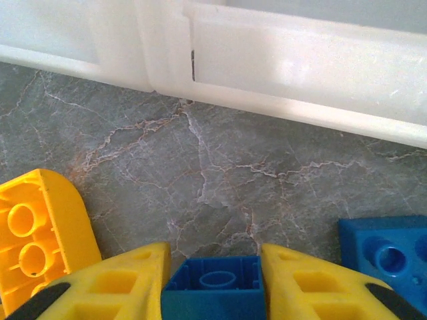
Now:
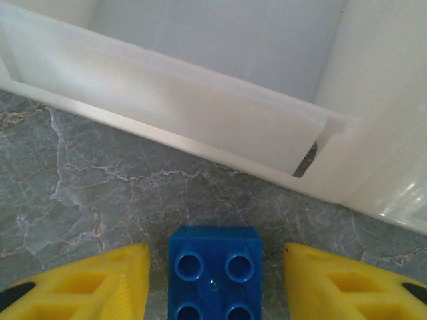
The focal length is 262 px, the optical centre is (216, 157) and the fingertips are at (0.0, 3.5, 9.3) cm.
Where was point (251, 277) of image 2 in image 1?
out of view
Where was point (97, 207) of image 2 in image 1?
[246, 207]
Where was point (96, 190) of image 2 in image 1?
[243, 189]
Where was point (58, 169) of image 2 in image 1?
[202, 171]
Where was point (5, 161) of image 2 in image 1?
[149, 169]
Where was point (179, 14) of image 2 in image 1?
out of view
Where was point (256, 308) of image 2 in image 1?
out of view
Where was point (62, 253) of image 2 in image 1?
[216, 255]
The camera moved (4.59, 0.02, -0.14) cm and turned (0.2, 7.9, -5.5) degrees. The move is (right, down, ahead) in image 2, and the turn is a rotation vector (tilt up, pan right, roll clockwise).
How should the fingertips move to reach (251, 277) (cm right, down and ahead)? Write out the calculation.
Same point in image 1: out of view, so can't triangulate
Depth by eye ≈ 8.6 cm
Right of the camera = (x − centre x) × depth / focal length = (251 − 216) × 8.6 / 262 = 1.1 cm
Down from the camera = (y − centre y) × depth / focal length = (277 − 157) × 8.6 / 262 = 3.9 cm
Offset = (right, down, depth) − fingertips = (1.1, 3.9, 8.6) − (0.0, 3.5, 9.3) = (1.1, 0.4, -0.7) cm
Is that point where the fingertips would close? yes
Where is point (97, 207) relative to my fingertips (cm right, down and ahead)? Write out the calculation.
Same point in image 1: (246, 207)
Lens distortion: small
Corrected for the turn = (246, 207) rotated by (-0.2, -7.9, 5.5) degrees = (205, 209)
Disparity in x = 205 − 97 = 108 px
Pixels from centre = 205 − 216 = -11 px
Depth = (focal length × move right − pixels from centre × move ahead) / disparity = (262 × 4.59 − (-11) × (-0.14)) / 108 = (1202.58 − 1.54) / 108 = 1201.04 / 108 = 11.1 cm
Right of the camera = (x − centre x) × depth / focal length = (97 − 216) × 11.1 / 262 = -5.0 cm
Down from the camera = (y − centre y) × depth / focal length = (207 − 157) × 11.1 / 262 = 2.1 cm
Offset = (right, down, depth) − fingertips = (-5.0, 2.1, 11.1) − (0.0, 3.5, 9.3) = (-5.0, -1.4, 1.8) cm
Is that point where the fingertips would close? no
